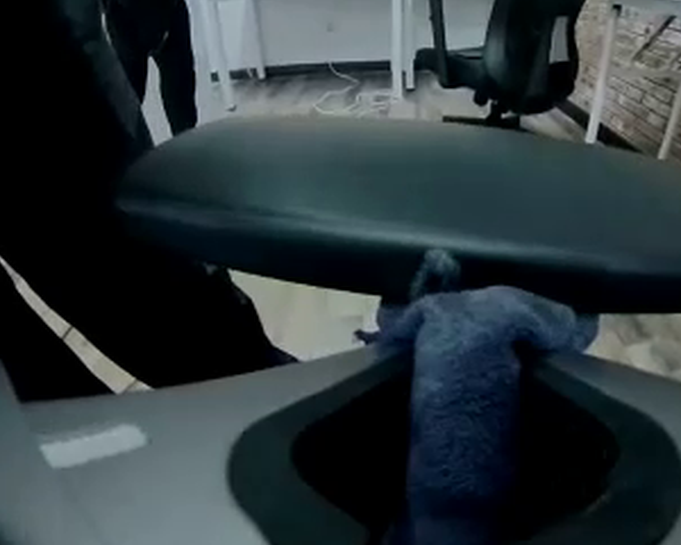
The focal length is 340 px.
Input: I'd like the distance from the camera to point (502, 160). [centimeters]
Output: Approx. 10cm.
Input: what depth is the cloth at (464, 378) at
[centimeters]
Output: Approx. 9cm.
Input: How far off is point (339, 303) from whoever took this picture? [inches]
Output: Approx. 37in.
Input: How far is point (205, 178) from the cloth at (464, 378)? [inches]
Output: Approx. 4in.
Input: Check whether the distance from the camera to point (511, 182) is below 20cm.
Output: Yes.
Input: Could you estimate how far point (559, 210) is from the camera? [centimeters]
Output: Approx. 8cm.
